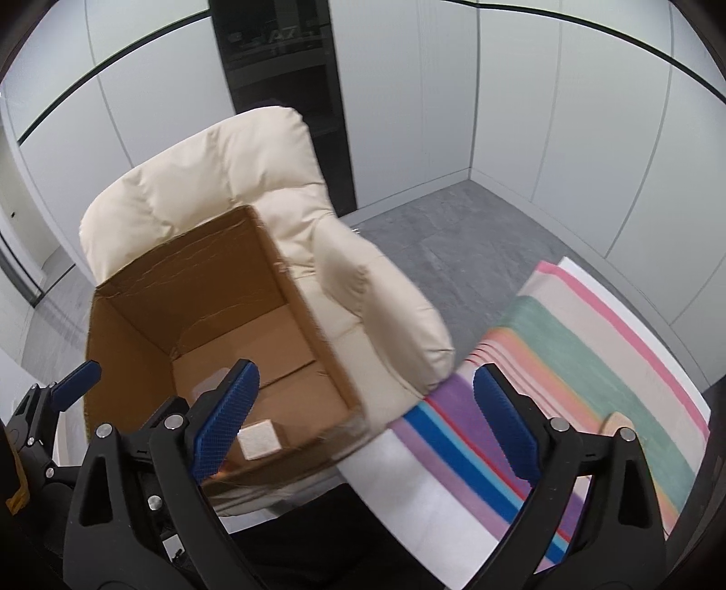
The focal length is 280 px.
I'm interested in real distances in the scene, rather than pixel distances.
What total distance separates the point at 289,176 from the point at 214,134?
17.8cm

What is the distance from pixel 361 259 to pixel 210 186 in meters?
0.325

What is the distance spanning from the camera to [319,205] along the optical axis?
1.592ft

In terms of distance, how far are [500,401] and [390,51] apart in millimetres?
1145

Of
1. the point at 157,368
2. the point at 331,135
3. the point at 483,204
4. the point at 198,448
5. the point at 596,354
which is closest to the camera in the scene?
the point at 198,448

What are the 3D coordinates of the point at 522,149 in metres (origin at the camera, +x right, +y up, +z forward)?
(0.750, 0.647, 1.056)

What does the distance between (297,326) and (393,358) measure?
0.171 m

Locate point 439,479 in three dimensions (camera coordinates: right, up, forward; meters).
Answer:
(0.087, -0.224, 0.259)

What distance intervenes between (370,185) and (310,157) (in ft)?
2.469

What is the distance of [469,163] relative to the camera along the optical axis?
1.403 m

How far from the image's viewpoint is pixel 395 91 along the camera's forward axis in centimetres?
90.9

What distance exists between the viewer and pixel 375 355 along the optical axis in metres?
0.423

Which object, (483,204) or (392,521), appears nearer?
(392,521)

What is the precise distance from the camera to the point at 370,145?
103.8cm

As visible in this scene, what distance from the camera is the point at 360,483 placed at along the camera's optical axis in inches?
10.50

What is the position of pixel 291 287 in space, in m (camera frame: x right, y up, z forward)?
(-0.071, -0.001, 0.264)

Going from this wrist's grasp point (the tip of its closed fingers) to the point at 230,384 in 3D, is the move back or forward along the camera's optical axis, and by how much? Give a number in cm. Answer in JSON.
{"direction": "back", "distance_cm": 4.1}

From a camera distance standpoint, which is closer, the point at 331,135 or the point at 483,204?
the point at 331,135

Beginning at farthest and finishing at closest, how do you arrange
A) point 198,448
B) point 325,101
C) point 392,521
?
point 325,101
point 392,521
point 198,448

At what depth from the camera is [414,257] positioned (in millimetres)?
1119

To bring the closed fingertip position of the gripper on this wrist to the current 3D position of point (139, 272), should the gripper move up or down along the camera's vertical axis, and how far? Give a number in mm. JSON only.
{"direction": "up", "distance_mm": 55}

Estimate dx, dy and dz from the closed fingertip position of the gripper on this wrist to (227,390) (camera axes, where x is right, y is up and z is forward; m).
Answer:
(-0.049, 0.000, -0.044)

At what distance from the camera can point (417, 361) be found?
34.1 centimetres

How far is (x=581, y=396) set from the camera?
28.6 cm

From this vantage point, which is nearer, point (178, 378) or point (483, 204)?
point (178, 378)

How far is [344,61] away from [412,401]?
1.011 metres

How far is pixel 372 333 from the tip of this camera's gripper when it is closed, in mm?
290
